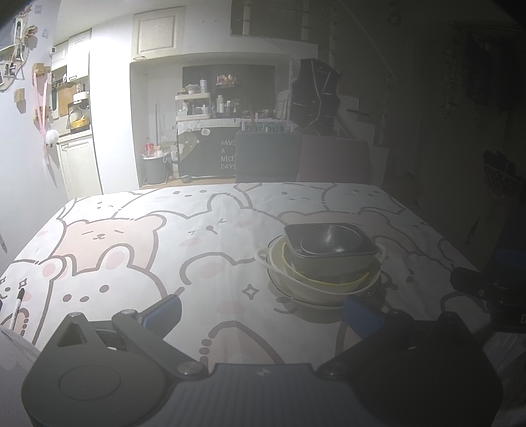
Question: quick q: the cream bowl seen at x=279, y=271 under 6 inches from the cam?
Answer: No.

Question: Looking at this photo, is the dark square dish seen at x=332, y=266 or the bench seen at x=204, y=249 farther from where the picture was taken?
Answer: The bench.

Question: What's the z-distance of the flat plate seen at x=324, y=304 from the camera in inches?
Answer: About 13.3 inches.

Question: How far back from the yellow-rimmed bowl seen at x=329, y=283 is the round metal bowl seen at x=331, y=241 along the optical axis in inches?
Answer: About 2.4 inches.

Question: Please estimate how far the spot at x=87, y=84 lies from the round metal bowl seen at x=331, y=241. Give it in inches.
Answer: About 110.1 inches.

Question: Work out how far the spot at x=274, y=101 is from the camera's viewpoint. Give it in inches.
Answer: About 92.0 inches.

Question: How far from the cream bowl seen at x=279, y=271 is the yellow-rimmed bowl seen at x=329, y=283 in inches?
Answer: About 2.9 inches.

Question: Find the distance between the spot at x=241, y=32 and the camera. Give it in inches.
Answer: About 61.8 inches.

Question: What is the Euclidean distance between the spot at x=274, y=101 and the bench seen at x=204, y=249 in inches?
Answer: About 94.3 inches.

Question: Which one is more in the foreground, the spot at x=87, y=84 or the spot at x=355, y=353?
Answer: The spot at x=355, y=353.

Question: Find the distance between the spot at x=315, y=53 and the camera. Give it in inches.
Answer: About 67.3 inches.

